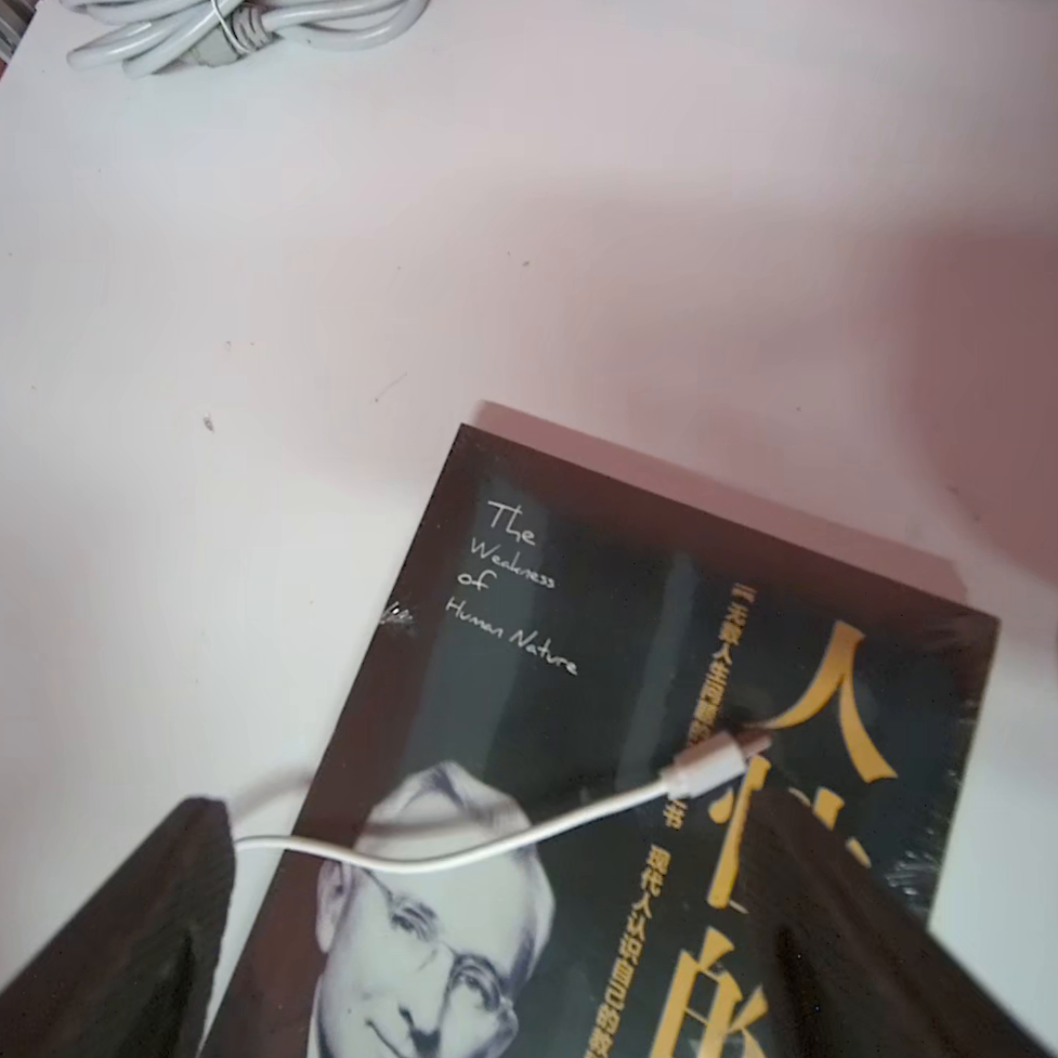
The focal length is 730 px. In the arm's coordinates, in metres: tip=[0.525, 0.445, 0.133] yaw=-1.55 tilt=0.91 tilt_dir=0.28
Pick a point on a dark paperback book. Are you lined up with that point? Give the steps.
Dark paperback book: pixel (630, 912)
Spot straight below the gripper: (606, 803)
Gap right in the picture ≈ 0.005 m
Gap up in the picture ≈ -0.021 m
Picture right, in the arm's axes = (cos(yaw), sin(yaw)) = (cos(-1.55), sin(-1.55)) = (0.021, -1.000)
Picture up, in the arm's axes = (-sin(yaw), cos(yaw)) = (1.000, 0.021)
Move = gap right * picture right + gap up * picture up = 0.005 * (0.021, -1.000) + (-0.021) * (1.000, 0.021) = (-0.021, -0.005) m
Goal = tip + move = (0.525, 0.445) + (-0.021, -0.005) = (0.504, 0.440) m
Distance to move = sqrt((-0.021)^2 + (-0.005)^2) = 0.022 m
Lined up (within 0.02 m)? 0.022 >= 0.02, so no
